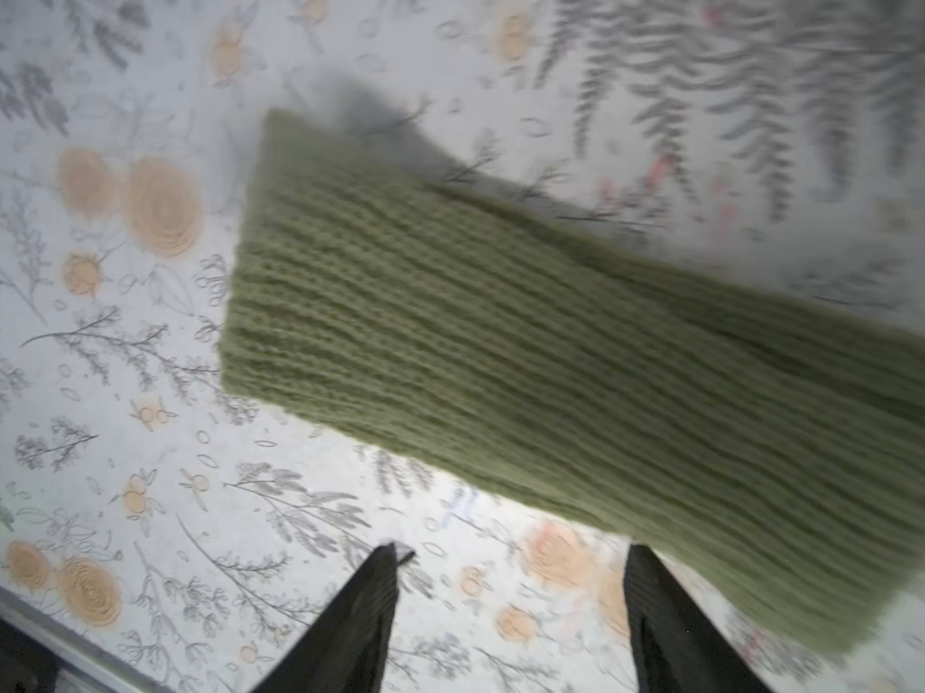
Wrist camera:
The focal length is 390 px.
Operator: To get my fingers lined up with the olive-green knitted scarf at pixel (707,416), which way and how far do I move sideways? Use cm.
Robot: The horizontal offset in the image from the tool tip to the olive-green knitted scarf at pixel (707,416) is 6.0 centimeters to the right.
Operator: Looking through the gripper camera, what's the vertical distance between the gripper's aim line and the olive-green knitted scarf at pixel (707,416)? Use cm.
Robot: In the gripper's frame, the olive-green knitted scarf at pixel (707,416)'s up/down displacement from the approach line is 1.5 centimeters up.
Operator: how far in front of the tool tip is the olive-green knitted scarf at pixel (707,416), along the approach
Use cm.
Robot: Only counting the approach direction, the olive-green knitted scarf at pixel (707,416) is forward of the fingertip plane by 3.8 centimeters.
